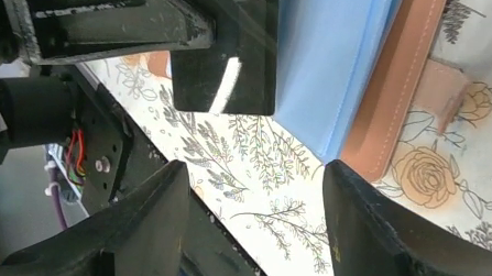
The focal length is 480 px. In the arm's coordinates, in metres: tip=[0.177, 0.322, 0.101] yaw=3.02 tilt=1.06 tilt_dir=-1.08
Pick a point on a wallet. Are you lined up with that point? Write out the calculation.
Wallet: pixel (391, 92)
Where the gripper would land if it went straight down: (408, 139)
Gap right in the image ~ -0.005 m
Gap up in the image ~ 0.021 m
Image right, in the arm's axes = (cos(yaw), sin(yaw)) = (cos(3.02), sin(3.02)) = (-0.993, 0.121)
Image up, in the arm's axes = (-sin(yaw), cos(yaw)) = (-0.121, -0.993)
Move = gap right * image right + gap up * image up = -0.005 * (-0.993, 0.121) + 0.021 * (-0.121, -0.993) = (0.002, -0.021) m
Goal = tip + move = (0.177, 0.322) + (0.002, -0.021) = (0.179, 0.301) m
Distance to move = sqrt(0.002**2 + (-0.021)**2) = 0.021 m
Lined up (within 0.02 m)? 0.021 >= 0.02, so no
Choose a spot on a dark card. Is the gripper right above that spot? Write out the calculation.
Dark card: pixel (222, 74)
Where the gripper would land if it went straight down: (408, 139)
Gap right in the image ~ -0.076 m
Gap up in the image ~ 0.029 m
Image right, in the arm's axes = (cos(yaw), sin(yaw)) = (cos(3.02), sin(3.02)) = (-0.993, 0.121)
Image up, in the arm's axes = (-sin(yaw), cos(yaw)) = (-0.121, -0.993)
Move = gap right * image right + gap up * image up = -0.076 * (-0.993, 0.121) + 0.029 * (-0.121, -0.993) = (0.072, -0.038) m
Goal = tip + move = (0.177, 0.322) + (0.072, -0.038) = (0.249, 0.284) m
Distance to move = sqrt(0.072**2 + (-0.038)**2) = 0.081 m
Lined up (within 0.02 m)? 0.081 >= 0.02, so no
